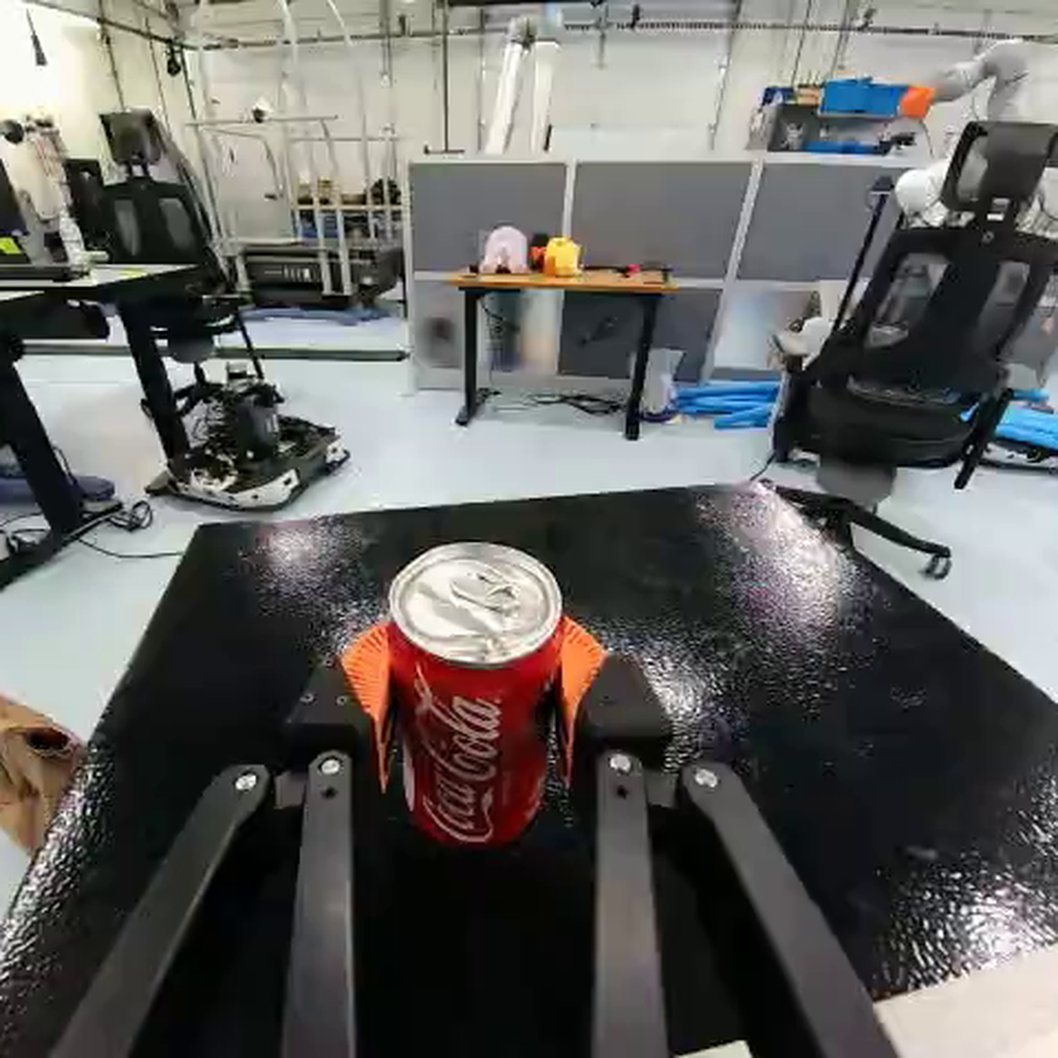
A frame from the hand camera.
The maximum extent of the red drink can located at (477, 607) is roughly 4.3 inches.
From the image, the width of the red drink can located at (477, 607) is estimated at 1.8 inches.
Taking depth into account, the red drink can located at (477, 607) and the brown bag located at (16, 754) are 41.3 inches apart.
